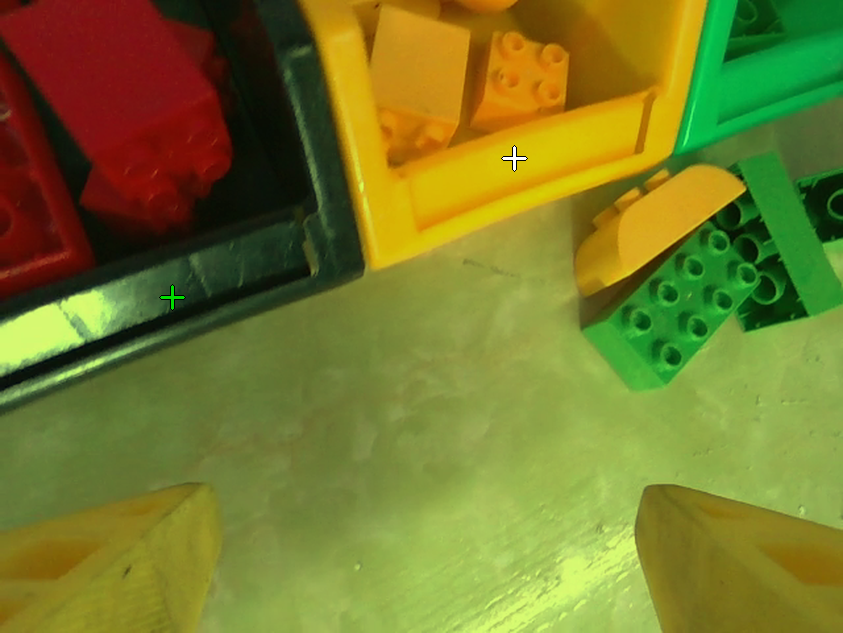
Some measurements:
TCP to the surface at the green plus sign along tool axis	1.9 inches
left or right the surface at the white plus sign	Right
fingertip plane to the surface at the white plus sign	3.7 inches
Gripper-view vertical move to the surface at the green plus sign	Up
